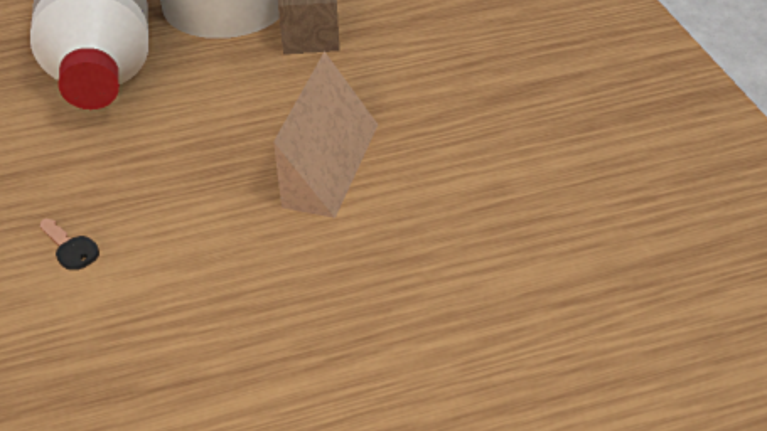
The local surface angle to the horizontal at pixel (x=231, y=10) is 90 deg.
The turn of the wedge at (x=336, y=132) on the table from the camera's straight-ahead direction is 17 deg.
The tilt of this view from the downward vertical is 46 deg.
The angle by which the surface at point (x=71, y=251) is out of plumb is 89 deg.
